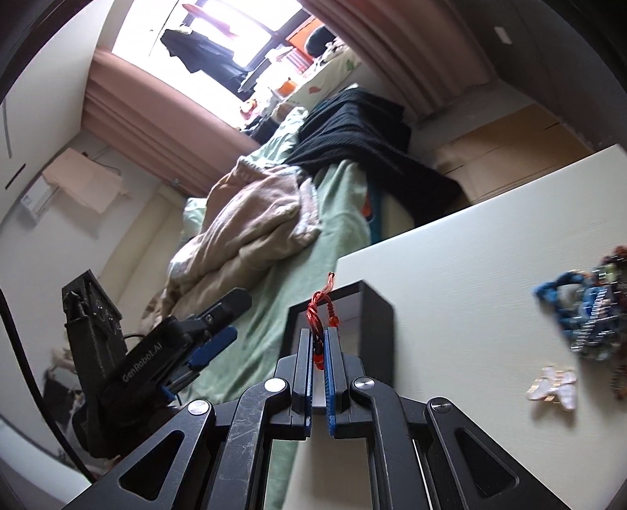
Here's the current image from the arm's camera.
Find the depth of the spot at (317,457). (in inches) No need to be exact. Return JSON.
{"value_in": 7}
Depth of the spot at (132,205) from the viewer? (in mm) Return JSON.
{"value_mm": 1870}
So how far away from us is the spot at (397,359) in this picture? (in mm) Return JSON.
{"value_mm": 206}
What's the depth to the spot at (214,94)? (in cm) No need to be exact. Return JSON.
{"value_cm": 177}
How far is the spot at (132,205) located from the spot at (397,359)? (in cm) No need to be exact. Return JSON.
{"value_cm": 252}
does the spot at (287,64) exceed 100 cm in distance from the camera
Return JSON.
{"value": true}
